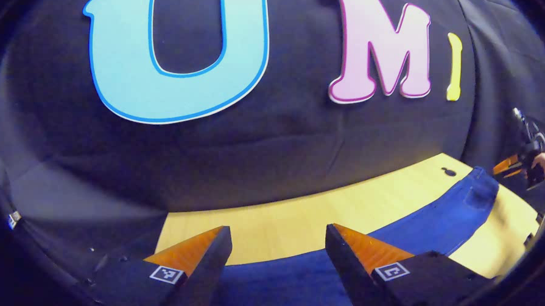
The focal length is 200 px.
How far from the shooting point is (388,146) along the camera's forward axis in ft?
1.463

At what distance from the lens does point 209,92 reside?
0.264 meters

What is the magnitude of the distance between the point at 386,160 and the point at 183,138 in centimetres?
50.5

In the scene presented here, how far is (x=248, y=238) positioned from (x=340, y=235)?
317 mm

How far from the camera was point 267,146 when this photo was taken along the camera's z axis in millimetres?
356

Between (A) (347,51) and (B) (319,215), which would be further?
(B) (319,215)

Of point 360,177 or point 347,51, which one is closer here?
point 347,51

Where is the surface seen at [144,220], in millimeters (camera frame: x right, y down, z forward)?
(-318, 198, 382)

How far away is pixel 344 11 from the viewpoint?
22.4 cm

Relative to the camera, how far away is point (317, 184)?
464 millimetres

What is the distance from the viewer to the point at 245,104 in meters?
0.293

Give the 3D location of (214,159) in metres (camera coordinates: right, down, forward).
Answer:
(-0.107, 0.015, 0.345)

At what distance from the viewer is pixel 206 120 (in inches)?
11.49

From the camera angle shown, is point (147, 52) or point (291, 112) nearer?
point (147, 52)

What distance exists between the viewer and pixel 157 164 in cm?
31.7

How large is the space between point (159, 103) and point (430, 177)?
2.471 feet

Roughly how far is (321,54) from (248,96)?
14.5cm
